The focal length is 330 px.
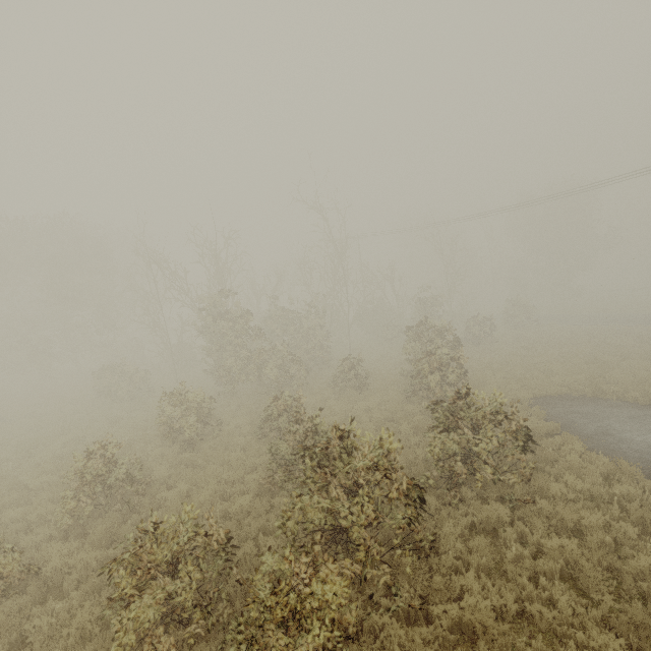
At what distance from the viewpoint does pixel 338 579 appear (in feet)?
15.3

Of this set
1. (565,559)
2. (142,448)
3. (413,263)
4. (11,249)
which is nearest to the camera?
(565,559)

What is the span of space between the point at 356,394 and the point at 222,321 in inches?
314

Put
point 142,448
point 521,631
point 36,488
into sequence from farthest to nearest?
1. point 142,448
2. point 36,488
3. point 521,631

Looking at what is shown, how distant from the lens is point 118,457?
33.6ft

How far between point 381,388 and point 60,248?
30482 mm

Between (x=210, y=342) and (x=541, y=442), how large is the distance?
16.5 metres

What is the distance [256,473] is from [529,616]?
7716 mm

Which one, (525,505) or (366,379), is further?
(366,379)

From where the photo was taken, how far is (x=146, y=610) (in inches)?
192

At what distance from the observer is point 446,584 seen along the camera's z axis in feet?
19.3

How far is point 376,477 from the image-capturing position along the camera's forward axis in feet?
18.7

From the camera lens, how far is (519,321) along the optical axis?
30500 millimetres

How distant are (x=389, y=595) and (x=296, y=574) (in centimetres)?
278

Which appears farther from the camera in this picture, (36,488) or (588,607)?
(36,488)

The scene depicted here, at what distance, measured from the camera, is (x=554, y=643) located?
5.01 m

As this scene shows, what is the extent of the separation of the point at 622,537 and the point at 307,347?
56.4ft

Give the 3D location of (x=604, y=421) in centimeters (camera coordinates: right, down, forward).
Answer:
(1051, 362, 1226)

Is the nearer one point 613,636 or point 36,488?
point 613,636

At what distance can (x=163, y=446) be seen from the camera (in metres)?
13.5

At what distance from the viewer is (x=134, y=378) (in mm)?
20641
